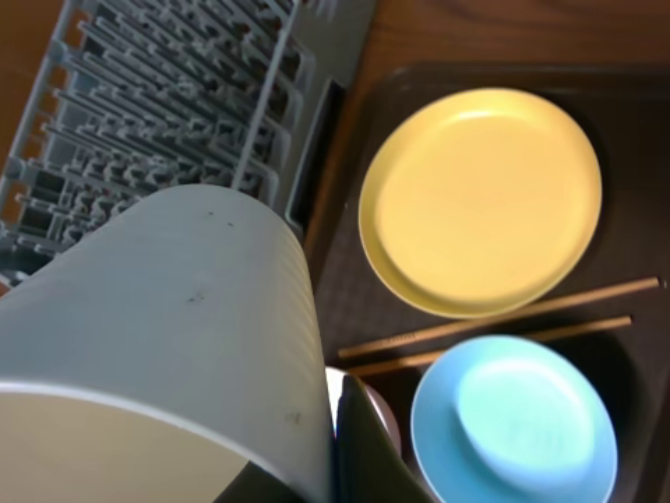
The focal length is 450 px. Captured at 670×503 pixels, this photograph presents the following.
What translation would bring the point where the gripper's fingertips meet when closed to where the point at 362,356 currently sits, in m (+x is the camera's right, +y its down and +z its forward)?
(0.026, 0.056, 0.298)

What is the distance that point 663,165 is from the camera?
311 millimetres

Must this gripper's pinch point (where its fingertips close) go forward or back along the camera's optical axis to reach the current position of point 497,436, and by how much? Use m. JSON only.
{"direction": "forward", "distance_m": 0.227}

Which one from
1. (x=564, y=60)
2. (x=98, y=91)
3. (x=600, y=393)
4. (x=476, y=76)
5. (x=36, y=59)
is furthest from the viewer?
(x=36, y=59)

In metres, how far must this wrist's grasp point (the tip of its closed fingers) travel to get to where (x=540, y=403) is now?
0.27

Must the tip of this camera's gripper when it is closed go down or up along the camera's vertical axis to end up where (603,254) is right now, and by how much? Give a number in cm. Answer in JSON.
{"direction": "up", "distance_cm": 3.2}

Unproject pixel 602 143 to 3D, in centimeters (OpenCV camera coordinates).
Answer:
(19.4, -7.9, 33.3)

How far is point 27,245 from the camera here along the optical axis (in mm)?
653

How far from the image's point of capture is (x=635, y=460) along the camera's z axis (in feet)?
0.93

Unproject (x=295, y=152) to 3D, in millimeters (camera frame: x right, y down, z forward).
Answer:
(-38, -93, 428)

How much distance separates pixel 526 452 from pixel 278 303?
296 mm

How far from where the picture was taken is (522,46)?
384mm

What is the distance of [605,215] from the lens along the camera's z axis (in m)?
0.32

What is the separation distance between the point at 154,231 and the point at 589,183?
1.036 feet

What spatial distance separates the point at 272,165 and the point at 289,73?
0.09 metres

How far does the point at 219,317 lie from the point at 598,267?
31.7 cm

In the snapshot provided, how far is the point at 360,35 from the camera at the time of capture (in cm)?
47.1

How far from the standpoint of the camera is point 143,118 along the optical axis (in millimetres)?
620

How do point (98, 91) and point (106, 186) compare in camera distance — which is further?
point (98, 91)

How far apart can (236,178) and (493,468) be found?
0.970 feet

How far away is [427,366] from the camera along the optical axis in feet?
1.19

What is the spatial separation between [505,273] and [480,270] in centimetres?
1.9

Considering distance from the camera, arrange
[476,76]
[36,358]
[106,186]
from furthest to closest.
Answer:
[106,186]
[476,76]
[36,358]

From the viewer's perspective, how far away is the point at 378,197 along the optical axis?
1.350 ft

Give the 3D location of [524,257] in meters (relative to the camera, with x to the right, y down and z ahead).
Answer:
(0.141, 0.005, 0.342)

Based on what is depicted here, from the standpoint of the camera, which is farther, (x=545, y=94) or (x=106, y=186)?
(x=106, y=186)

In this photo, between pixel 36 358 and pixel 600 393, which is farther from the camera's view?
pixel 600 393
